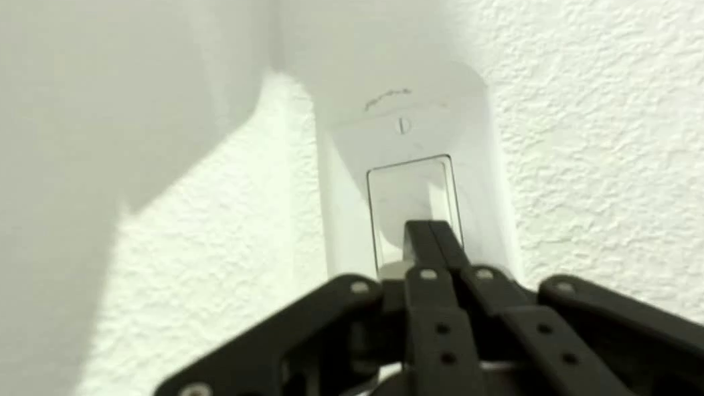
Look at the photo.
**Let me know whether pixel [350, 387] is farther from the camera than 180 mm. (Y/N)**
N

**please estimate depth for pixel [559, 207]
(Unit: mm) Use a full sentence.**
The camera sees pixel [559, 207] at a depth of 175 mm.

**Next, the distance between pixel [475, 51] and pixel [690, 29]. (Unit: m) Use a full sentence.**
In the real scene, pixel [475, 51] and pixel [690, 29] are separated by 0.069 m, point to point.

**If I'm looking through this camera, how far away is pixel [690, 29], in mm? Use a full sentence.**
The z-distance from the camera to pixel [690, 29] is 166 mm.

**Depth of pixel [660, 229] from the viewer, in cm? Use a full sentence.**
The distance from the camera to pixel [660, 229] is 16.2 cm.

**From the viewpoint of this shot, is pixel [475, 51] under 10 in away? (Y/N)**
Y

